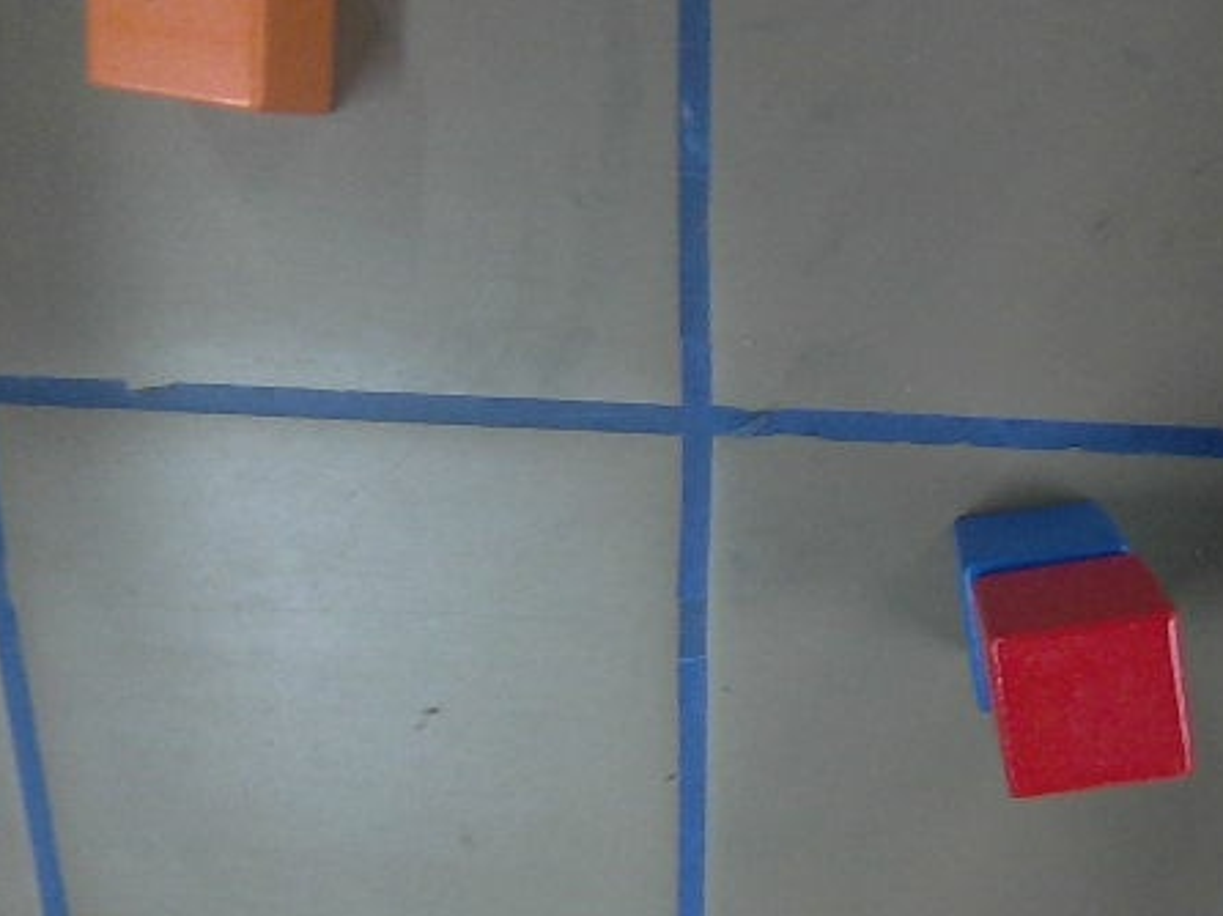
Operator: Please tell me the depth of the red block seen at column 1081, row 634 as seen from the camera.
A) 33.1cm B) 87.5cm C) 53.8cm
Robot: A) 33.1cm
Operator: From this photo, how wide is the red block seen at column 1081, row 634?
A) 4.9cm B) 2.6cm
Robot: A) 4.9cm
